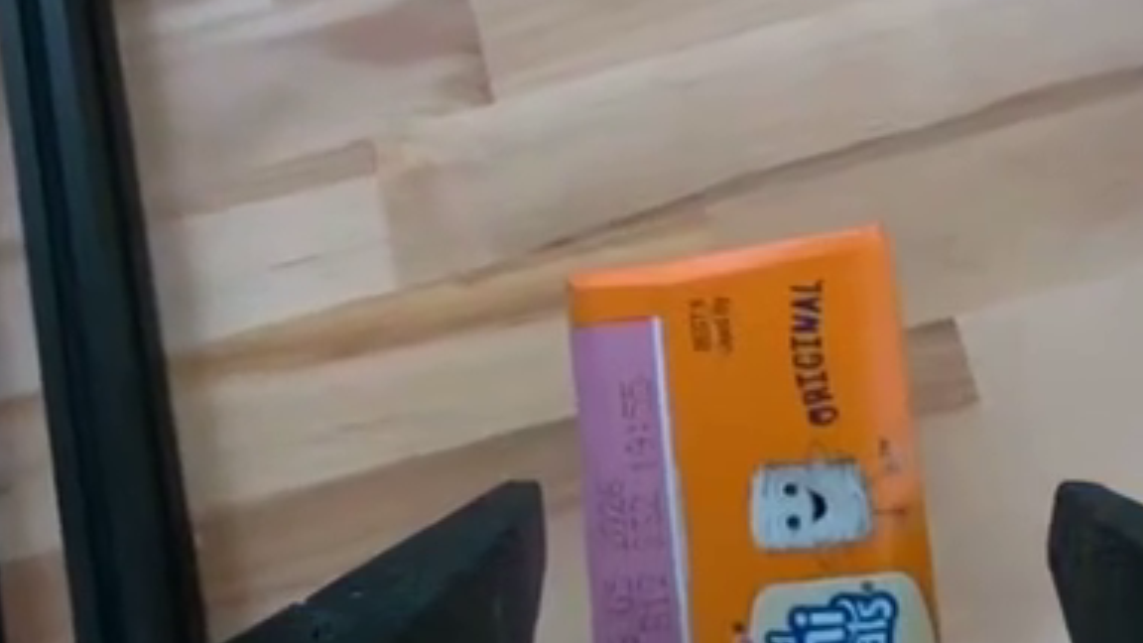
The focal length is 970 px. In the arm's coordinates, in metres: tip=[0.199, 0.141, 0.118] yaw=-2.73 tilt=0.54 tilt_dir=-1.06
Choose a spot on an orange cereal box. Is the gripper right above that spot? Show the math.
Orange cereal box: at (766, 552)
Going straight down, the gripper lands at: (801, 523)
Error right in the image ≈ -0.004 m
Error up in the image ≈ -0.004 m
Image right, in the arm's axes = (cos(yaw), sin(yaw)) = (cos(-2.73), sin(-2.73)) = (-0.916, -0.400)
Image up, in the arm's axes = (-sin(yaw), cos(yaw)) = (0.400, -0.916)
Move = error right * image right + error up * image up = -0.004 * (-0.916, -0.400) + (-0.004) * (0.400, -0.916) = (0.002, 0.005) m
New position = tip + move = (0.199, 0.141) + (0.002, 0.005) = (0.201, 0.146) m
Length of the move = sqrt(0.002^2 + 0.005^2) = 0.005 m
Lined up (within 0.02 m)? 0.005 < 0.02, so yes
